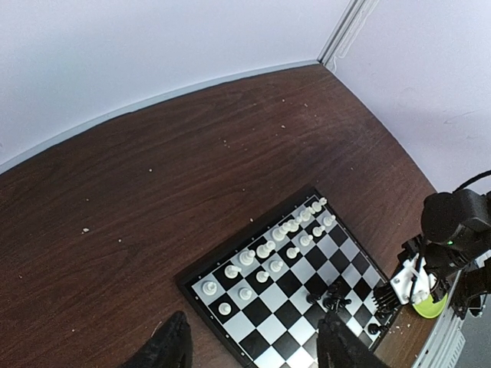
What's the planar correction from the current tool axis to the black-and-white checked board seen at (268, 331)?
Right 1.9 centimeters; down 21.1 centimeters.
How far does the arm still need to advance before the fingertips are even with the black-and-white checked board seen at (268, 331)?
14.3 centimeters.
